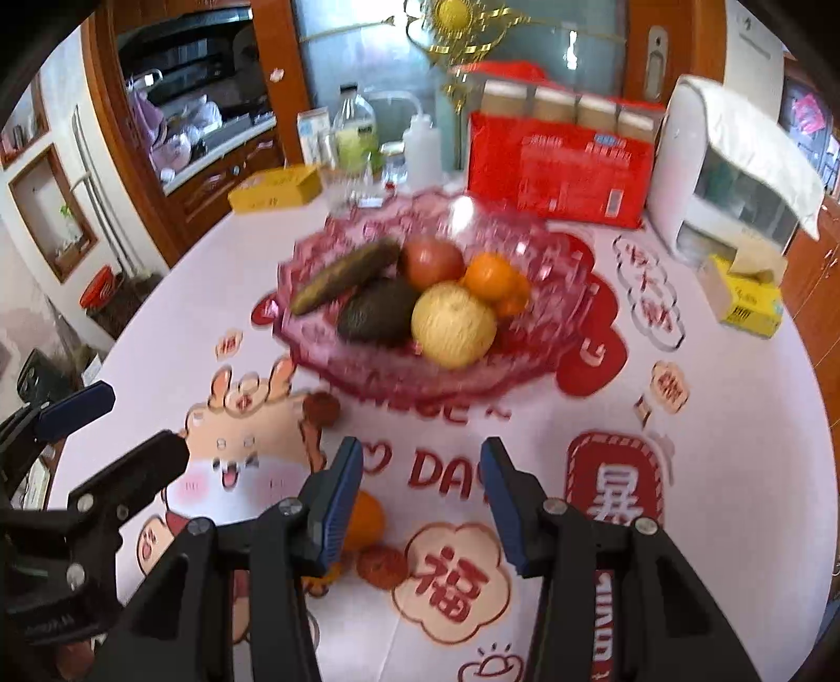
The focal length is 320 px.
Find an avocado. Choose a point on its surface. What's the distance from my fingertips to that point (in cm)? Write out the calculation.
Where the fingertips would meet: at (423, 449), depth ≈ 12.9 cm
Avocado: at (376, 315), depth ≈ 25.2 cm
Forward = object depth - fingertip depth = 25.2 - 12.9 = 12.3 cm
Right of the fingertips ≈ -3.7 cm
Down from the fingertips ≈ -7.3 cm
Straight-line distance = sqrt(forward^2 + right^2 + down^2) = sqrt(12.3^2 + (-3.7)^2 + (-7.3)^2) = 14.8 cm
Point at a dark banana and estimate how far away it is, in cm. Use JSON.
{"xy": [342, 276], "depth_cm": 23.0}
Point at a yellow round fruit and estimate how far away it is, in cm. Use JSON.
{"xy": [454, 326], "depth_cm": 22.5}
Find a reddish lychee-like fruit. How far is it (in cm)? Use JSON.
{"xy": [382, 567], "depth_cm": 16.7}
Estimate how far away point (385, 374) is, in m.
0.236
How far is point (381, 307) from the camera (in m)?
0.254
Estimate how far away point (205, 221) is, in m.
1.107
